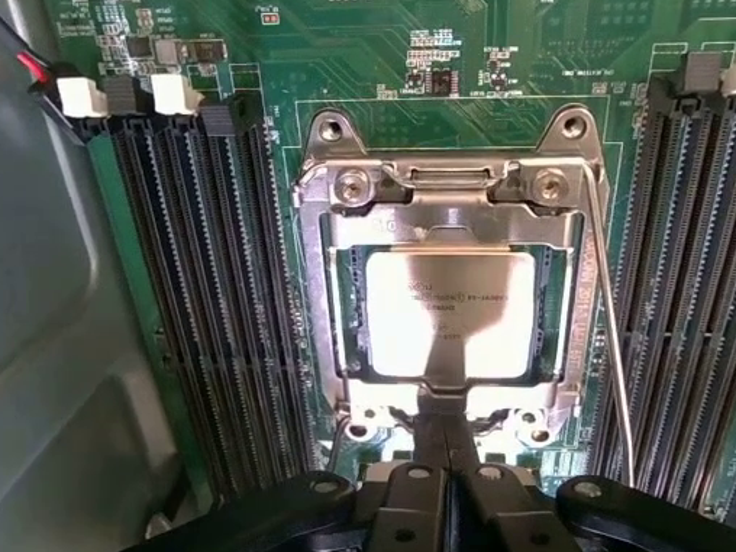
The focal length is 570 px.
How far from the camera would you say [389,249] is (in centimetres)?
14.2

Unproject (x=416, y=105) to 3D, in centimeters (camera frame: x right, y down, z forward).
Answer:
(1.1, -3.9, 13.0)

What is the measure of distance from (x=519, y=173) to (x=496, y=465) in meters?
0.066

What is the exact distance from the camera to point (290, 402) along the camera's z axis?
0.579 ft

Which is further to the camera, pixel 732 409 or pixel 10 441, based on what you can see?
pixel 732 409

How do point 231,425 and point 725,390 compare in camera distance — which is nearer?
point 725,390

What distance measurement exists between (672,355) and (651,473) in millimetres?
45

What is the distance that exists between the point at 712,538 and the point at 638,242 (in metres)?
0.073

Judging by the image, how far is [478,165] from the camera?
130mm

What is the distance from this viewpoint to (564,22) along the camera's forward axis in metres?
0.118

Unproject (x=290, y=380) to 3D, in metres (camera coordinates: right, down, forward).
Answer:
(-0.023, 0.031, 0.172)

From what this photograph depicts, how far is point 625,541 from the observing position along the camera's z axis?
92mm

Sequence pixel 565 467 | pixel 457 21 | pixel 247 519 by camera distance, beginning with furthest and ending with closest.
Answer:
1. pixel 565 467
2. pixel 457 21
3. pixel 247 519

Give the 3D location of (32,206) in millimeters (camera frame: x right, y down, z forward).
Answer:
(-76, -16, 133)

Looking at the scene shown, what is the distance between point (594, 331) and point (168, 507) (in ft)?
0.498

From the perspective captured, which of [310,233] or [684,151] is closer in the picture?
[684,151]

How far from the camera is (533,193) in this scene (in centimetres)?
12.9

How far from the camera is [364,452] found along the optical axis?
18.6cm

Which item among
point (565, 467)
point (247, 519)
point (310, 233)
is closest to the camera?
point (247, 519)

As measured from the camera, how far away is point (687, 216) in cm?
13.1

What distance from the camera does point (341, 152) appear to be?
0.450 feet

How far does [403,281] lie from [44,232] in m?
0.086

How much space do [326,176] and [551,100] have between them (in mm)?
55
